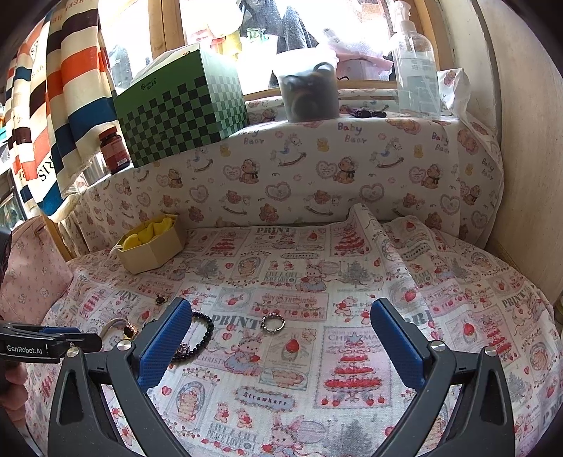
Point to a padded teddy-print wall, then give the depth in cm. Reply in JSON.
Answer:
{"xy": [317, 176], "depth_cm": 28.4}

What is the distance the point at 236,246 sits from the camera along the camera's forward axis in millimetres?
303

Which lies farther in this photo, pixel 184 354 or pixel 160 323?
pixel 184 354

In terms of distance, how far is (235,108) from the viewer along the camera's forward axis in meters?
0.29

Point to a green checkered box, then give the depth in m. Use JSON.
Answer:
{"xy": [183, 105], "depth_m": 0.221}

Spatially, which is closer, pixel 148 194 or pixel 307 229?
pixel 307 229

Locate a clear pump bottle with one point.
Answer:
(415,77)

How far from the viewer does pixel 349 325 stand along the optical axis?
0.17 m

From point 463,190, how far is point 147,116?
1.603ft

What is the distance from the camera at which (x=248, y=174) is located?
0.29 metres

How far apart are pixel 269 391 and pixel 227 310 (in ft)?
0.32

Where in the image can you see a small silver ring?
(273, 322)

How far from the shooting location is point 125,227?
1.354ft

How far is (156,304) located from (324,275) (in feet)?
0.66

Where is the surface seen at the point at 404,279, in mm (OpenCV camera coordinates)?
(112, 38, 170)

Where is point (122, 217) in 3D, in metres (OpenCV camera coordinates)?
(-0.366, -0.045, 0.397)

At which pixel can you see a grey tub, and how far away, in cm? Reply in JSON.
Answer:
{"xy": [310, 95], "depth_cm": 23.8}

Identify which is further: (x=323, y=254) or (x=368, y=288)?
(x=323, y=254)

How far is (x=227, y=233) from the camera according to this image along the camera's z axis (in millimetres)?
339

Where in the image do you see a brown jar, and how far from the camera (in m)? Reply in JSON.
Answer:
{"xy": [113, 151], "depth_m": 0.328}

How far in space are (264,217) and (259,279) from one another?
0.432ft

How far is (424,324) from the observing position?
0.438 feet

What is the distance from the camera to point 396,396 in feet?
0.34
